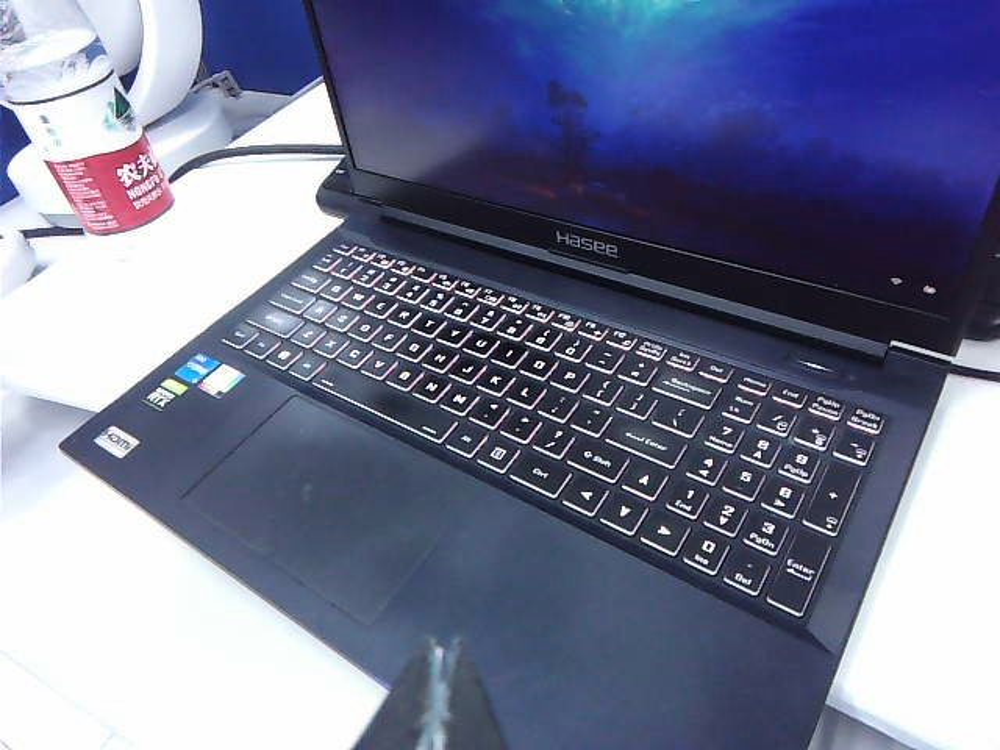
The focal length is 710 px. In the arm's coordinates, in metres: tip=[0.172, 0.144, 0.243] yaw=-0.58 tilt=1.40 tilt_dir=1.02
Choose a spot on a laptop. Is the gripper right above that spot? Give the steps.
Laptop: at (582, 413)
Spot straight below the gripper: below the picture
Offset right in the picture ≈ 0.018 m
Offset up in the picture ≈ 0.186 m
Picture right, in the arm's axes = (cos(yaw), sin(yaw)) = (cos(-0.58), sin(-0.58)) = (0.836, -0.548)
Picture up, in the arm's axes = (-sin(yaw), cos(yaw)) = (0.548, 0.836)
Move = offset right × picture right + offset up × picture up = 0.018 × (0.836, -0.548) + 0.186 × (0.548, 0.836) = (0.117, 0.146) m
Goal = tip + move = (0.172, 0.144) + (0.117, 0.146) = (0.289, 0.290) m
Length of the move = √(0.117² + 0.146²) = 0.187 m
Lined up (within 0.02 m)? 0.187 ≥ 0.02, so no
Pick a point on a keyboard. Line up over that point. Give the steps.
Keyboard: at (716, 469)
Spot straight below the gripper: below the picture
Offset right in the picture ≈ 0.072 m
Offset up in the picture ≈ 0.150 m
Picture right, in the arm's axes = (cos(yaw), sin(yaw)) = (cos(-0.58), sin(-0.58)) = (0.836, -0.548)
Picture up, in the arm's axes = (-sin(yaw), cos(yaw)) = (0.548, 0.836)
Move = offset right × picture right + offset up × picture up = 0.072 × (0.836, -0.548) + 0.150 × (0.548, 0.836) = (0.142, 0.086) m
Goal = tip + move = (0.172, 0.144) + (0.142, 0.086) = (0.314, 0.230) m
Length of the move = √(0.142² + 0.086²) = 0.166 m
Lined up already (within 0.02 m)? 0.166 ≥ 0.02, so no
